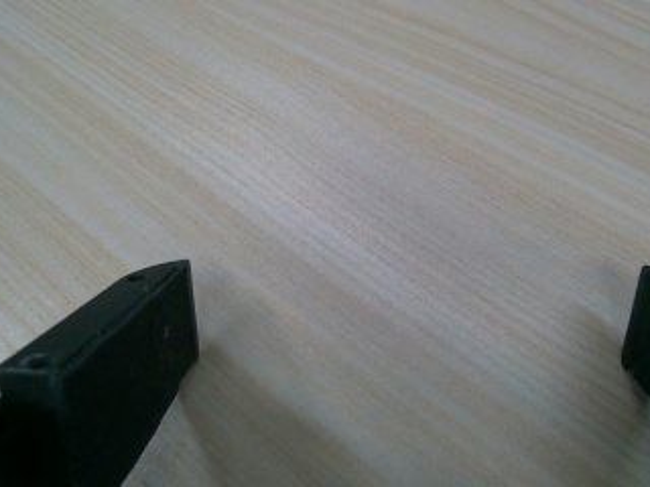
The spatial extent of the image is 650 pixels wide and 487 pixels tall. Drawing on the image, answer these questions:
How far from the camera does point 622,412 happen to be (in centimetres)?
8.7

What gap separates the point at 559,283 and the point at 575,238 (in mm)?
14

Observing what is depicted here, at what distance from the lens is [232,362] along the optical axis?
0.323 feet

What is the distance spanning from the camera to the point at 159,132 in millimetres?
130

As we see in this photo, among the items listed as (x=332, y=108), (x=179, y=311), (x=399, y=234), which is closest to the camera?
(x=179, y=311)

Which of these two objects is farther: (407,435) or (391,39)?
(391,39)

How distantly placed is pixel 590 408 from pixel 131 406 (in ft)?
0.284

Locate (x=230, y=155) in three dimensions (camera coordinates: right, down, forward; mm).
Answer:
(-26, -24, 124)

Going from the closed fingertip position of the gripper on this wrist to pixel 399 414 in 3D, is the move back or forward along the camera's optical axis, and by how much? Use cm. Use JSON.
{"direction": "back", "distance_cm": 2.1}

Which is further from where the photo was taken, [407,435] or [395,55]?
[395,55]

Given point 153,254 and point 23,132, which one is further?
point 23,132

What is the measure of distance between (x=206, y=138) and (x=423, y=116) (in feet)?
0.204

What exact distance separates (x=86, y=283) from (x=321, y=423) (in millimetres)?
65

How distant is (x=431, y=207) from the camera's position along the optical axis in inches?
4.40

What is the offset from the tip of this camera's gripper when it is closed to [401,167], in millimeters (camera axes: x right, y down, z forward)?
(2, -27, 7)

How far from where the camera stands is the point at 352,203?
0.114 meters

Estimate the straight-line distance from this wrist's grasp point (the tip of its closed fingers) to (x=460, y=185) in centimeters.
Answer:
2.8

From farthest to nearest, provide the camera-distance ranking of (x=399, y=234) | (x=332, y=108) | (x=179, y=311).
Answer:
(x=332, y=108), (x=399, y=234), (x=179, y=311)

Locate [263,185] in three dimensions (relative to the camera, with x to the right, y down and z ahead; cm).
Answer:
(-1.6, -1.5, 11.9)

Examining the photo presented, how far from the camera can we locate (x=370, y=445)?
8.8cm

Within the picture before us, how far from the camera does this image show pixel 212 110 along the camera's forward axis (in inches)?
5.21

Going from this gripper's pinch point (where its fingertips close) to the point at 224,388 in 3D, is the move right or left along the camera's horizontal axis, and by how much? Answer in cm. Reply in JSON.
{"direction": "left", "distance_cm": 4.0}

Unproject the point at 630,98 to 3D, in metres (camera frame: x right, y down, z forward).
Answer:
(0.091, -0.043, 0.123)

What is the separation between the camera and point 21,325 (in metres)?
0.107

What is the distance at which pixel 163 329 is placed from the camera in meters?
0.073

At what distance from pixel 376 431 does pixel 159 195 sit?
80 millimetres

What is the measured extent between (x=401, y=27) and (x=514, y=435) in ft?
0.410
